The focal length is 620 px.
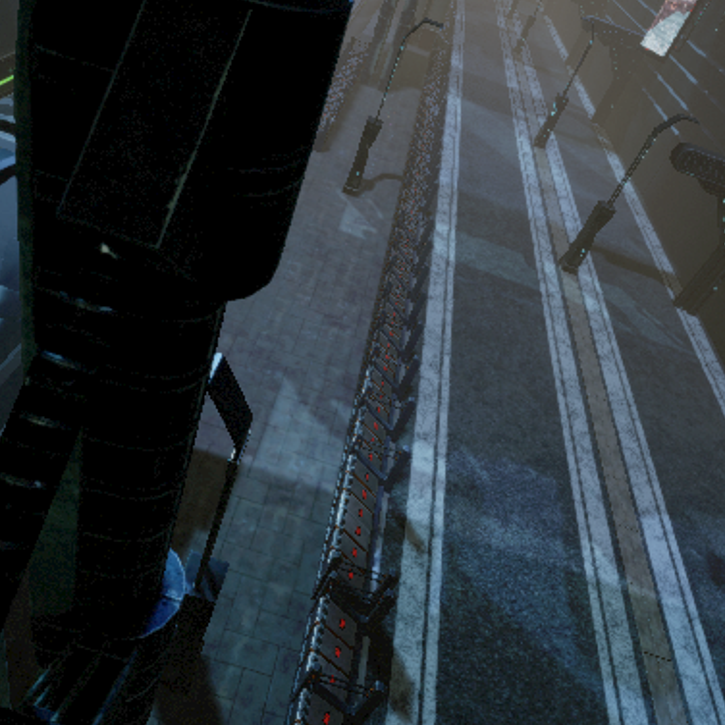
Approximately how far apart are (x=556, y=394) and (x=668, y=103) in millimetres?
19251

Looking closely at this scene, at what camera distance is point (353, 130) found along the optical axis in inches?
910

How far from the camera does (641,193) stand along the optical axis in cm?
2742

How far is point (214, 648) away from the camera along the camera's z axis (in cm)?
903

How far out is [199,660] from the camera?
8.87m

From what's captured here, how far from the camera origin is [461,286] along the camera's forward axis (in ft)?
57.6

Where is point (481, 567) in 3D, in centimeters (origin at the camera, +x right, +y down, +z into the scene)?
(208, 353, 1131)

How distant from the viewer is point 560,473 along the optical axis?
44.4 ft

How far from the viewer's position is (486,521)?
12044 mm

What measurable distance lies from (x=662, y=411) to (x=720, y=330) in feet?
17.4

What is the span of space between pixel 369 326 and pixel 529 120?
21205mm

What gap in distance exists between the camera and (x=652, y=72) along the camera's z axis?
2951cm

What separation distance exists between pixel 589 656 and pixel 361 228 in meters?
12.0

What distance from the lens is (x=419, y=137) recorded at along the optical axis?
21593 millimetres

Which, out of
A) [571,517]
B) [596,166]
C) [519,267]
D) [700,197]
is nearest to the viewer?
[571,517]

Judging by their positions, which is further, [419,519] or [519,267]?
[519,267]

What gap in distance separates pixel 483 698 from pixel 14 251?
899cm

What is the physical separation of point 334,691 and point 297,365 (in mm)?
6386

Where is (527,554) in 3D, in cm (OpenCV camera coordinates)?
(302, 344, 1181)

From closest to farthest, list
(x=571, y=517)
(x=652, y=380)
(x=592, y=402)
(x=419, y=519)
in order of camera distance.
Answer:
(x=419, y=519)
(x=571, y=517)
(x=592, y=402)
(x=652, y=380)

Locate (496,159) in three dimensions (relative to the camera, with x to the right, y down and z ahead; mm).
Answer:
(5709, -8690, 25458)

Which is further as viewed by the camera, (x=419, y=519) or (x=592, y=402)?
(x=592, y=402)

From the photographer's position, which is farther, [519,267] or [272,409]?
[519,267]
